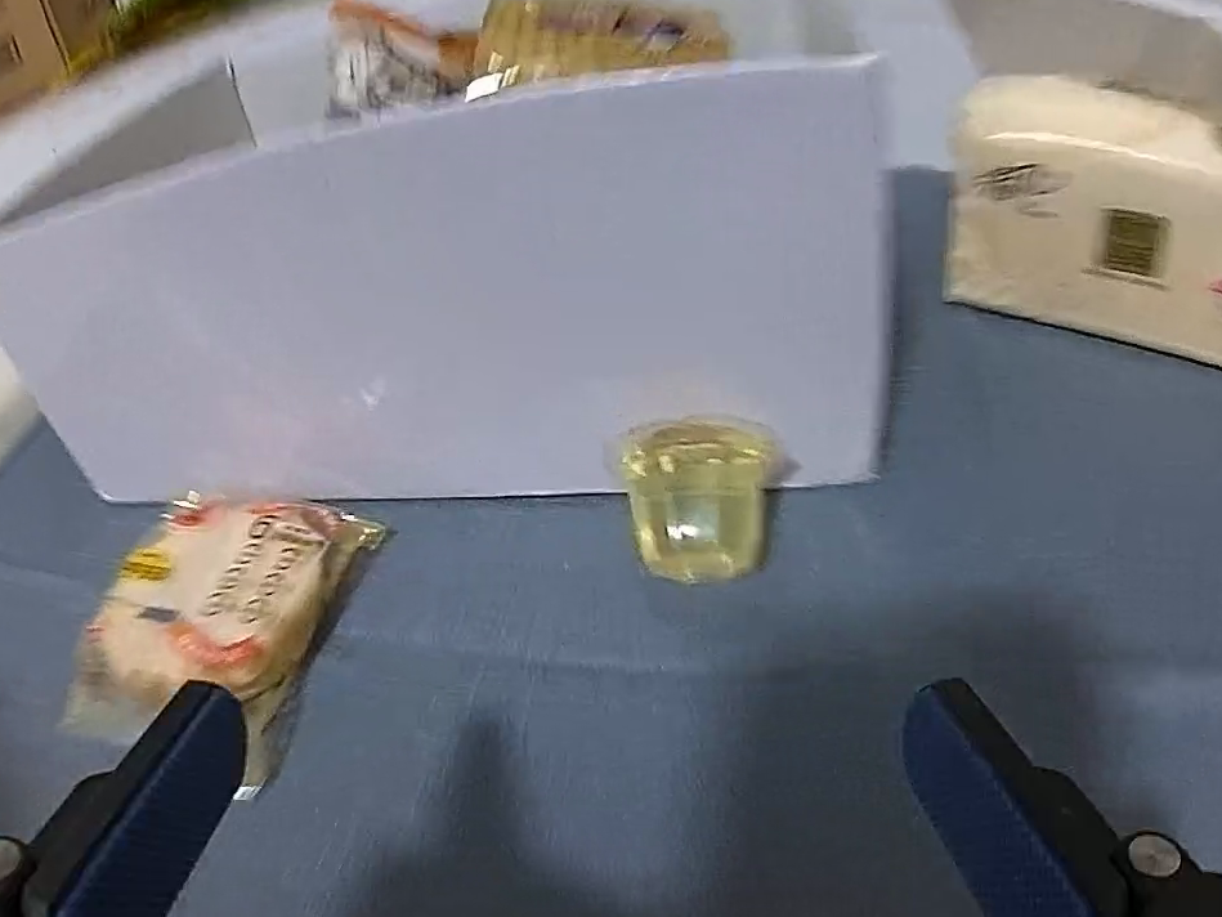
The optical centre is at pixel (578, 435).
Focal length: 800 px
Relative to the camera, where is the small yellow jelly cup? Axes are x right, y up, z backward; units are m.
(0.033, -0.013, -0.195)
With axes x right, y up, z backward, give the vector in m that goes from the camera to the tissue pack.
(0.185, 0.076, -0.204)
